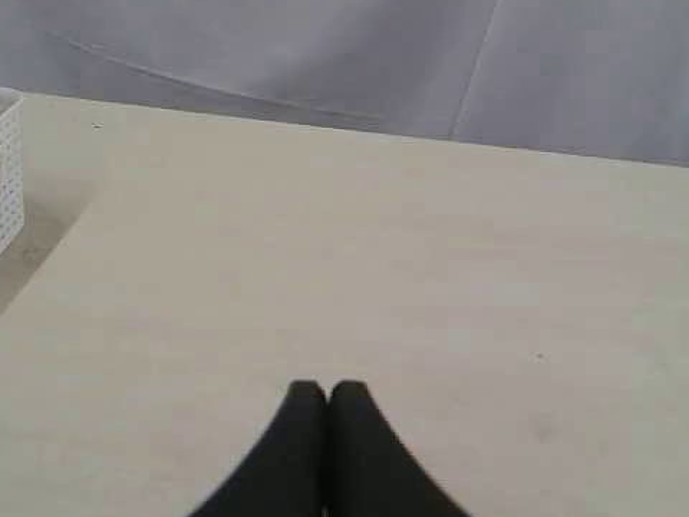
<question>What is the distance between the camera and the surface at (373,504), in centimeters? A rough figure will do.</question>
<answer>Roughly 8 cm.</answer>
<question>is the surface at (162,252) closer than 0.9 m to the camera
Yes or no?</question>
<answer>Yes.</answer>
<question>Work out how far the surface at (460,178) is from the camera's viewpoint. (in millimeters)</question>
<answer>Roughly 615 mm.</answer>
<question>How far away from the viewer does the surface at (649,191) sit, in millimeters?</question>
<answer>Roughly 628 mm.</answer>
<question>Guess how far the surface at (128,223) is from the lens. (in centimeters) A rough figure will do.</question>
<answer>Roughly 50 cm.</answer>
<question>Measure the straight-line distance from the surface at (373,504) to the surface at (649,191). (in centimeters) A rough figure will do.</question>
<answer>Roughly 61 cm.</answer>
